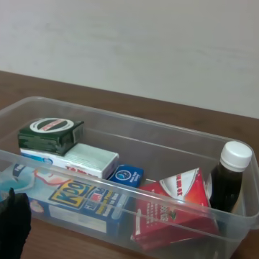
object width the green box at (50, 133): 7.4 cm
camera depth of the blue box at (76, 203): 23.4 cm
